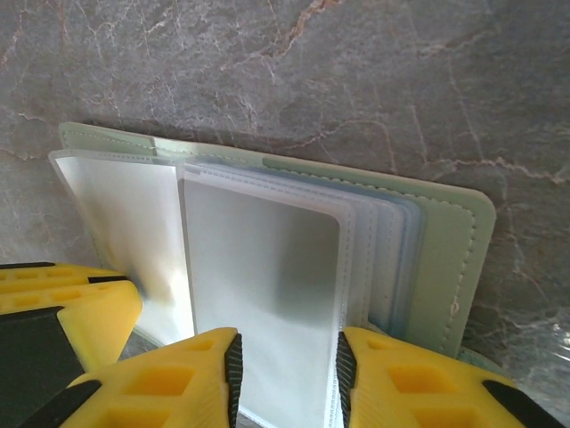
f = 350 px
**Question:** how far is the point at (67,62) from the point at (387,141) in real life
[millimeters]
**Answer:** It's about 130 millimeters.

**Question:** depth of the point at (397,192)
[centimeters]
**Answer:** 8.4 centimeters or so.

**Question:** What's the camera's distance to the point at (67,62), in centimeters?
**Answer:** 13.5 centimeters, roughly.

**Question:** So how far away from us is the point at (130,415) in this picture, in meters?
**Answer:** 0.058 meters from the camera.

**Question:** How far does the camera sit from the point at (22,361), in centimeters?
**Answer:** Looks like 11.1 centimeters.

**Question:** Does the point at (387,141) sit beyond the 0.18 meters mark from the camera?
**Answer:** No

